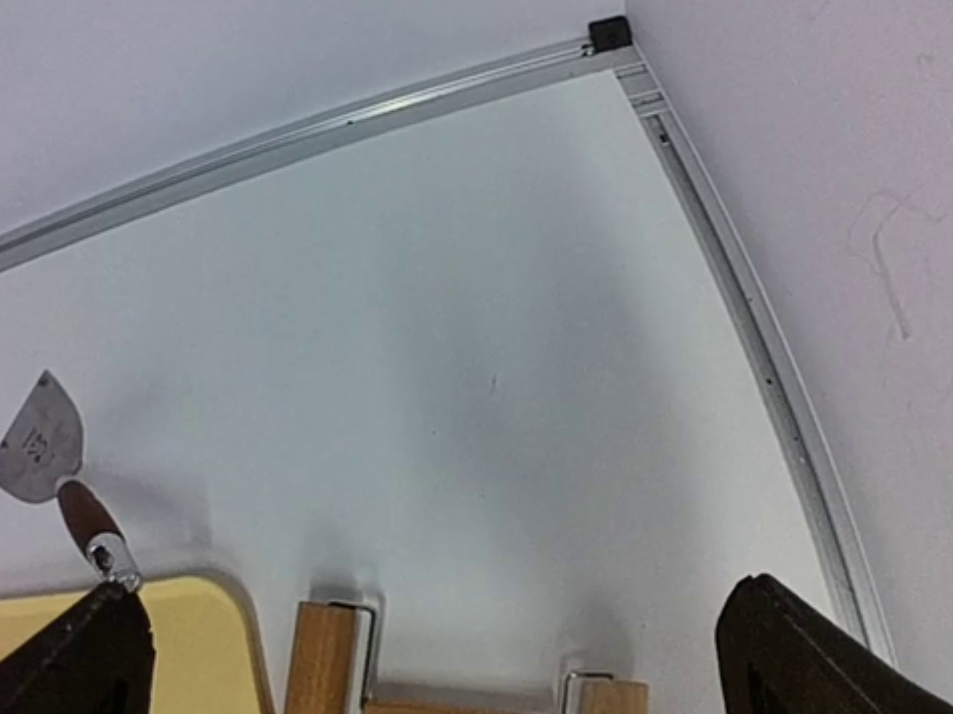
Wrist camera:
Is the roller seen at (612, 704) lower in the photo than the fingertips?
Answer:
Yes.
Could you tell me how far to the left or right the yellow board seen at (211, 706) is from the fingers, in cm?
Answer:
It's 12.8 cm left.
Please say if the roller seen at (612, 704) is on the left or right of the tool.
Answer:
Right, as far as I can tell.
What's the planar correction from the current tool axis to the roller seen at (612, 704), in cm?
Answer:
The gripper should go 7.4 cm right and 19.9 cm down.
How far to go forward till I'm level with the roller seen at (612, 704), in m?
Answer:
0.087 m forward.
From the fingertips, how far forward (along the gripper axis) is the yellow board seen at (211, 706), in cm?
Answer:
Close to 11.5 cm.
